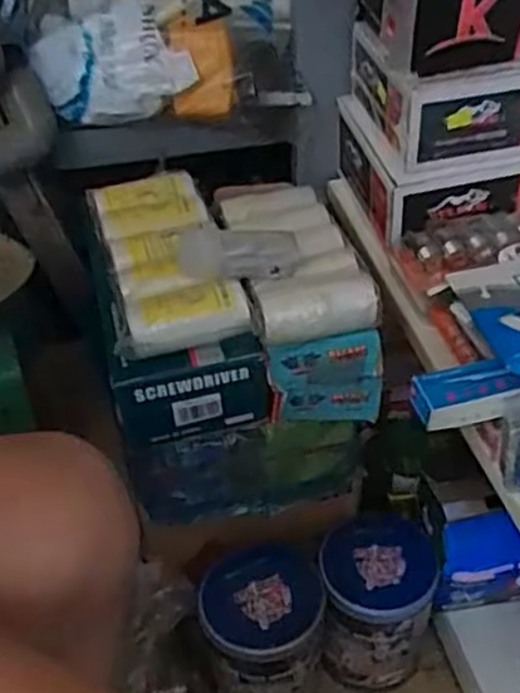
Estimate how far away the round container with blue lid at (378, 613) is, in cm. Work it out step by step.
Edge pixels: (378, 514), (378, 692)
Actual size ≈ 18.1 cm
Apparent size = 692 - 514 = 178 px
Focal length ≈ 790 px
Depth = focal length * actual size / apparent size = 790 * 18.1 / 178 = 80.3 cm
